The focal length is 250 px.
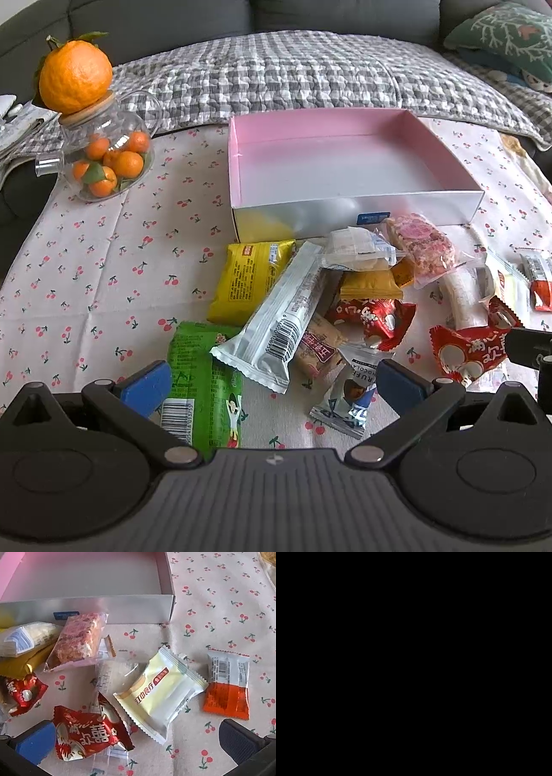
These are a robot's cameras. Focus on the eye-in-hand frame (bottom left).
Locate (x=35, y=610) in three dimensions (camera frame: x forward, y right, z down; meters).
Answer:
(0.270, -0.119, -0.062)

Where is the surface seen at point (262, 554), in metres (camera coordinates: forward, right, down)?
(0.405, 0.238, -0.210)

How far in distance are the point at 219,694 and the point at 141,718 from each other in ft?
0.278

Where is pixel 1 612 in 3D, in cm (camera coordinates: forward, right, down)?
(26.8, -16.6, -6.2)

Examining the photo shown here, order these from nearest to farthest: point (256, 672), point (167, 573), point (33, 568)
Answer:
1. point (256, 672)
2. point (167, 573)
3. point (33, 568)

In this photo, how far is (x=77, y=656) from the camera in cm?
21.5

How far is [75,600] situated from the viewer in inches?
10.30

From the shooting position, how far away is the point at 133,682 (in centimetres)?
22.7

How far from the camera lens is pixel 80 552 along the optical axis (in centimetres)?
38.9

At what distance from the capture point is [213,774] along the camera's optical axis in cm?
20.1

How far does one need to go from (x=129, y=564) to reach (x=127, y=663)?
19.4 centimetres

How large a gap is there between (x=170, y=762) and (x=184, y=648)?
5.08 inches

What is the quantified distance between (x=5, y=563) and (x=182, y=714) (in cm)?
33.6

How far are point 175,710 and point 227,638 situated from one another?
127 millimetres

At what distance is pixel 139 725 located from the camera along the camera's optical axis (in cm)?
20.7

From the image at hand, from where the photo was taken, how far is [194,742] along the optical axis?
0.719ft

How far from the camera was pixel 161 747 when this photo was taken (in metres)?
0.217

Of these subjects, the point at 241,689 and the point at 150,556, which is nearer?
the point at 241,689

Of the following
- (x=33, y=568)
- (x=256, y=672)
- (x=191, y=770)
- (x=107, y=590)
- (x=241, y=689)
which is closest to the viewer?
(x=191, y=770)

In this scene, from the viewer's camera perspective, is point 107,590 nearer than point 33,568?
Yes

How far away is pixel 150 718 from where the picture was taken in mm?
211

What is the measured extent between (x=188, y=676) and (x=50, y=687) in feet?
0.465

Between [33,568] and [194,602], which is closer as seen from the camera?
[194,602]
